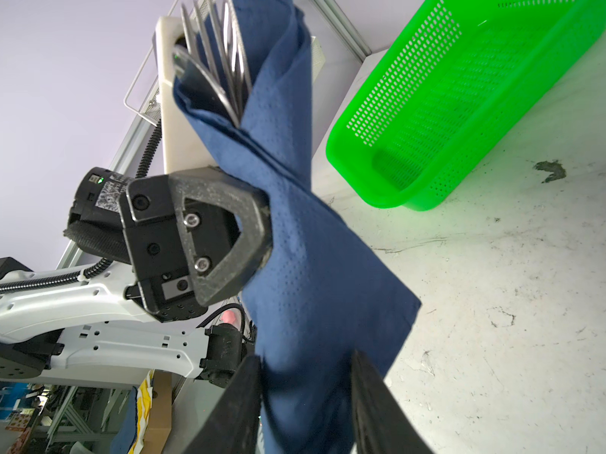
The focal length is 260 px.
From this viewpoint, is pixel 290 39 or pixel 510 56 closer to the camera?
pixel 290 39

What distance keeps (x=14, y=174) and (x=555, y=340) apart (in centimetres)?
86.2

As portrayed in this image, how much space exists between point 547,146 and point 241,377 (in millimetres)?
405

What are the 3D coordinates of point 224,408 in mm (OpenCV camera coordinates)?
(-21, 44, 67)

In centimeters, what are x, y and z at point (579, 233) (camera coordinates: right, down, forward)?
(27.5, 0.6, 25.4)

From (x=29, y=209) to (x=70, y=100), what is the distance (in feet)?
0.744

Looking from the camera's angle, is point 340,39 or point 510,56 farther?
point 340,39

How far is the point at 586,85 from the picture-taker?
0.966 feet

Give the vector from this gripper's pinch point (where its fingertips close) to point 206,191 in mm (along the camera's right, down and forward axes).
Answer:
(-39, -62, 10)

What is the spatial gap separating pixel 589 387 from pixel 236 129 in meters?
0.331

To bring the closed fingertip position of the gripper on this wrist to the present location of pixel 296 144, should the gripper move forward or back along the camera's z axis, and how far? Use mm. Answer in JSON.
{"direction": "back", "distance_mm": 24}

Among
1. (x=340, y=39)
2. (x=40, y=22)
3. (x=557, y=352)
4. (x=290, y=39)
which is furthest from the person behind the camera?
(x=340, y=39)

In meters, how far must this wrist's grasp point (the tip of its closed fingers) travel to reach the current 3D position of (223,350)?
0.398

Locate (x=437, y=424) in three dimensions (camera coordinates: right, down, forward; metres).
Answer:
(0.146, 0.201, 0.283)

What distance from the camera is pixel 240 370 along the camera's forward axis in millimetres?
83

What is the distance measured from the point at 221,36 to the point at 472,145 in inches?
13.10

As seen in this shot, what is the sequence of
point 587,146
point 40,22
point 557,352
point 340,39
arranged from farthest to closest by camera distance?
point 340,39, point 40,22, point 587,146, point 557,352

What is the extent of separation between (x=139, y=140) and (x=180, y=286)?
0.544 m

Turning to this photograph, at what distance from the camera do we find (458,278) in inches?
12.69

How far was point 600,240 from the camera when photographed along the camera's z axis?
242 millimetres

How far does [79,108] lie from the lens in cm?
50.6

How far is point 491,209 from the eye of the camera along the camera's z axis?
32.4 centimetres

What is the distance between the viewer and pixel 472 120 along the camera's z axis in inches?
10.92

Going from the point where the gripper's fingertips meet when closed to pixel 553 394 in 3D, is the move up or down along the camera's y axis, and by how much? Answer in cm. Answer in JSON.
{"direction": "down", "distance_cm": 9.1}

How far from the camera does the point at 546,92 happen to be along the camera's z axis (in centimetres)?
32.4

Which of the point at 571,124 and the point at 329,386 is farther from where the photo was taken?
the point at 571,124

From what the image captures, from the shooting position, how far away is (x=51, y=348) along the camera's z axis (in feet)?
1.063
